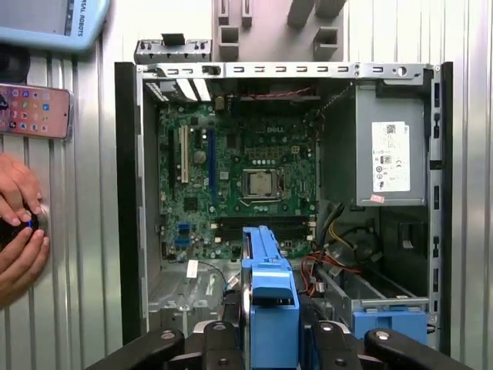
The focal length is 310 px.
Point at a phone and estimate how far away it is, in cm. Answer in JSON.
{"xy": [35, 110], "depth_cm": 46.3}
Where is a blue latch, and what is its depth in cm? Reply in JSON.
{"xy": [388, 319], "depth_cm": 33.4}
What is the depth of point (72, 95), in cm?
47.4
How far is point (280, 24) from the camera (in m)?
0.480
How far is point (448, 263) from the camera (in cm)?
32.9
